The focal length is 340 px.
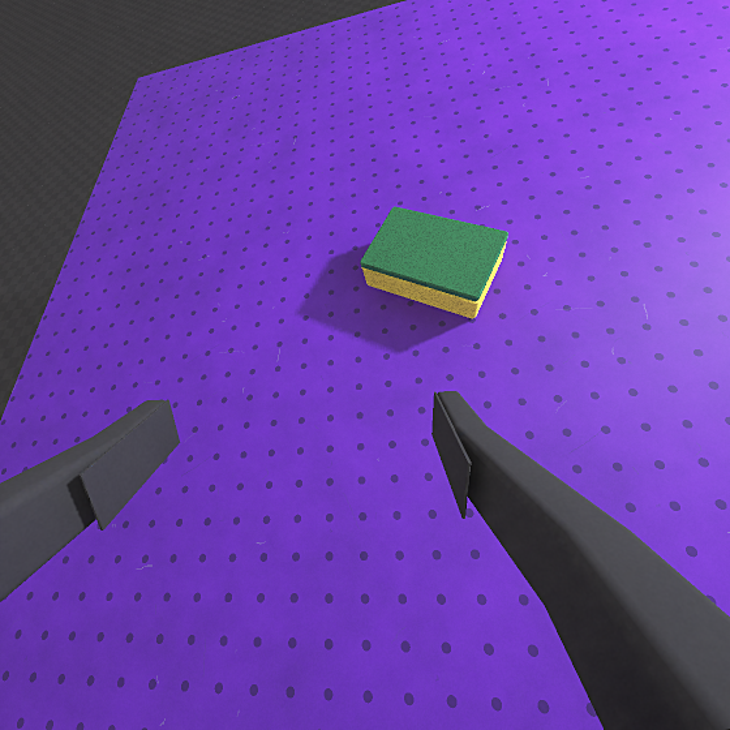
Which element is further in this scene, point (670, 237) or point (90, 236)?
point (90, 236)

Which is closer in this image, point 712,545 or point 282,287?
point 712,545

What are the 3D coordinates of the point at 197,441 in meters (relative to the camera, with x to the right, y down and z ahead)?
(-0.135, 0.061, 0.270)

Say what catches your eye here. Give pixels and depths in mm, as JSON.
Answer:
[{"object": "sponge", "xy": [434, 260], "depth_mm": 255}]

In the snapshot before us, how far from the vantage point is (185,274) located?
1.138 feet

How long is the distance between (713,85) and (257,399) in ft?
1.624

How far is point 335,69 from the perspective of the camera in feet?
1.439

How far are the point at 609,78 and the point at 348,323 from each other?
36.2 centimetres

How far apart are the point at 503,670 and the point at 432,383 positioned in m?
0.168

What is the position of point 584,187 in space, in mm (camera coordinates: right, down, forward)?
(190, -154, 291)

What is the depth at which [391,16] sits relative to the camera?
0.462 meters

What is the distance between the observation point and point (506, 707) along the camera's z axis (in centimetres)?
17.6

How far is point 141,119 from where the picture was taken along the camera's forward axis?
489 mm

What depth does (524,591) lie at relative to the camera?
0.632 feet

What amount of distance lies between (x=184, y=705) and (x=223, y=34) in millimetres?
2949

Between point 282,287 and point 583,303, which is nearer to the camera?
point 583,303

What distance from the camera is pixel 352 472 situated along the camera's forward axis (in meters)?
0.237

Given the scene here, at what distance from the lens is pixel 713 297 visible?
23.4 cm
